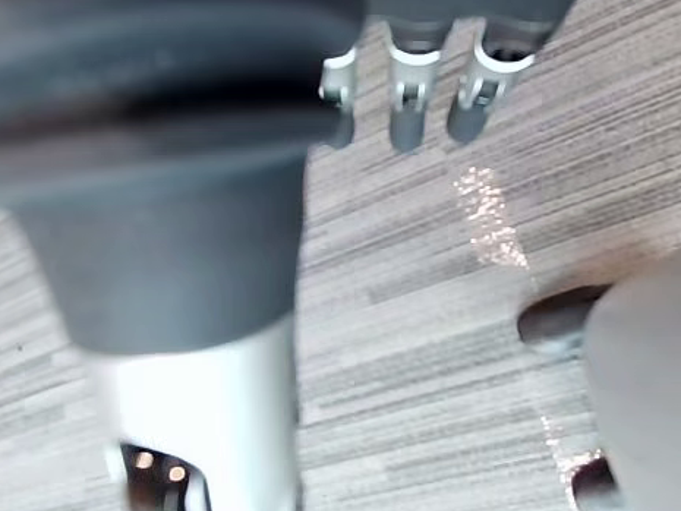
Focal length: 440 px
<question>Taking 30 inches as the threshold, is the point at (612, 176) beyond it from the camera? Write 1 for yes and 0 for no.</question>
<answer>0</answer>
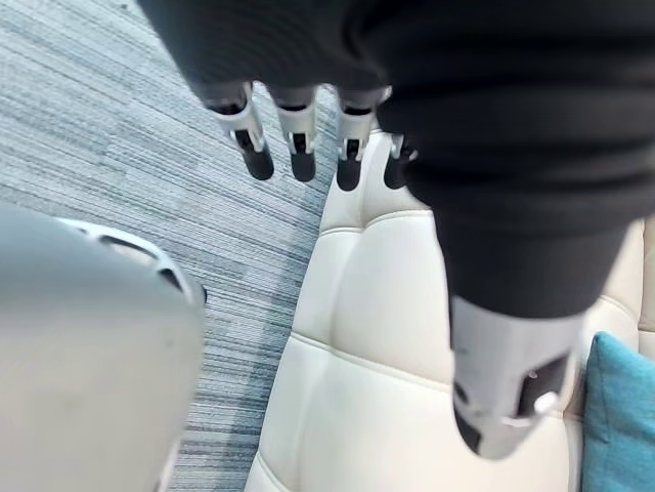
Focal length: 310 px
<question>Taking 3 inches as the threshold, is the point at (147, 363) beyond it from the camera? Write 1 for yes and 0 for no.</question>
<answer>1</answer>
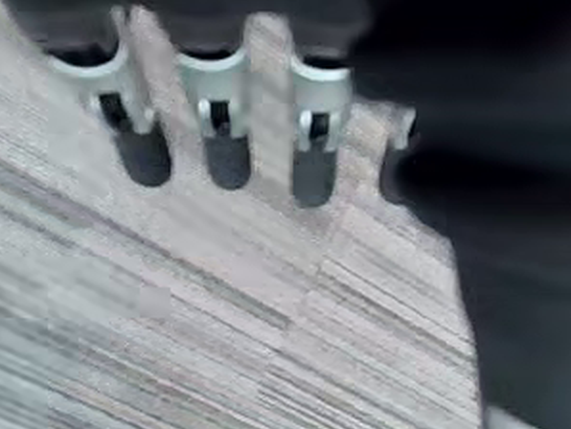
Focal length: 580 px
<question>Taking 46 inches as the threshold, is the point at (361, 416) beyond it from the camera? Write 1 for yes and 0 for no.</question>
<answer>0</answer>
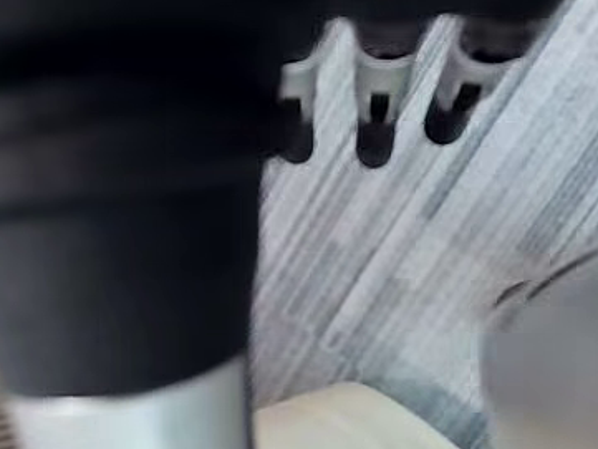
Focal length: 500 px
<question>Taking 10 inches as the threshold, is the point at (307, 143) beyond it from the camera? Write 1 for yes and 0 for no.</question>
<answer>0</answer>
